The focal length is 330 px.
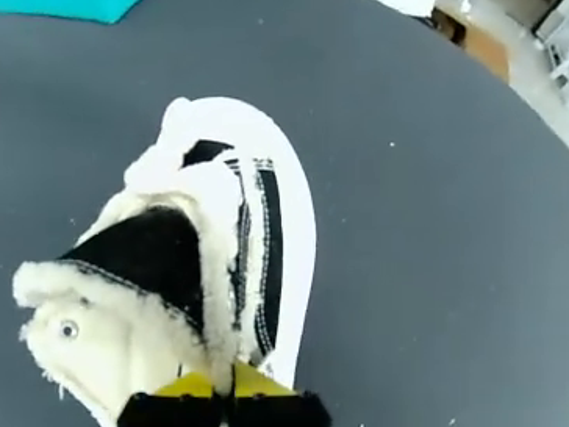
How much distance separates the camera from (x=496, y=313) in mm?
271

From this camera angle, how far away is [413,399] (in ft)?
0.763

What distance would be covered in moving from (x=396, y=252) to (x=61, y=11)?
460mm

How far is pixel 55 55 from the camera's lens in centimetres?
27.5

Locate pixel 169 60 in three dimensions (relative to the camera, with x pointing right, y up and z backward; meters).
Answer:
(-0.108, 0.157, -0.290)

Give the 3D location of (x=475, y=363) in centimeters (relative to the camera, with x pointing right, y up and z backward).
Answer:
(19.1, -13.5, -25.2)

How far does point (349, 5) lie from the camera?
1.201 feet

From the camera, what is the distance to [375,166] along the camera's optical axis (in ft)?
0.948

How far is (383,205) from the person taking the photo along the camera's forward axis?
278mm

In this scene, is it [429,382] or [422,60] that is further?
[422,60]

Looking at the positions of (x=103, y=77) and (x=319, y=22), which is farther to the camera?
(x=319, y=22)

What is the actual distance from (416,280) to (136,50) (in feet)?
1.145

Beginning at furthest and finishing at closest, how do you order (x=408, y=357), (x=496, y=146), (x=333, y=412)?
(x=496, y=146)
(x=408, y=357)
(x=333, y=412)

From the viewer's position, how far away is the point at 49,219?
0.733 feet

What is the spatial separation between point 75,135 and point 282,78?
0.203 m

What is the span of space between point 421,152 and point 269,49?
0.184 meters

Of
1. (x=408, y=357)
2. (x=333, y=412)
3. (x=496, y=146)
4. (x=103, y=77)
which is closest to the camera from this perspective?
(x=333, y=412)

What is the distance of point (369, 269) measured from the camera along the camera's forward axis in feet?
0.848

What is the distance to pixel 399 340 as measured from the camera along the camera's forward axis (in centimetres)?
24.6

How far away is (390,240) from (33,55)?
43.4cm

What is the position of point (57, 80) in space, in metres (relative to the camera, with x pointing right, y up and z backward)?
(-0.231, 0.148, -0.265)

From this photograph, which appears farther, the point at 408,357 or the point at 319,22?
the point at 319,22

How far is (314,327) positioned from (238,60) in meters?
0.256
